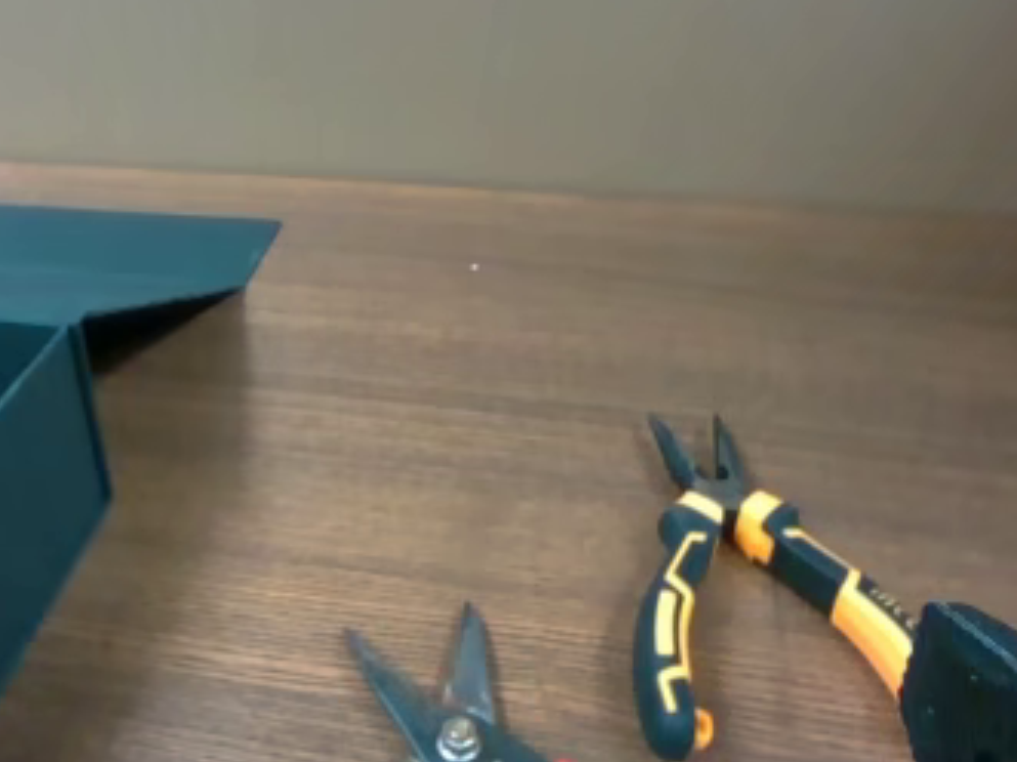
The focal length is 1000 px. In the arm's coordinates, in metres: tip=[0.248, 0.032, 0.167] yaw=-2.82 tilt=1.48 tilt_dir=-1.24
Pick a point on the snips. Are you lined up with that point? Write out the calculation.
Snips: pixel (462, 748)
Going straight down, the gripper lands: below the image
Error right in the image: about 0.010 m
Error up in the image: about 0.113 m
Image right, in the arm's axes = (cos(yaw), sin(yaw)) = (cos(-2.82), sin(-2.82)) = (-0.949, -0.316)
Image up, in the arm's axes = (-sin(yaw), cos(yaw)) = (0.316, -0.949)
Move = error right * image right + error up * image up = 0.010 * (-0.949, -0.316) + 0.113 * (0.316, -0.949) = (0.026, -0.110) m
Target = tip + move = (0.248, 0.032) + (0.026, -0.110) = (0.274, -0.078) m
Distance to move = sqrt(0.026^2 + (-0.110)^2) = 0.113 m
Lined up (within 0.02 m)? 0.113 >= 0.02, so no
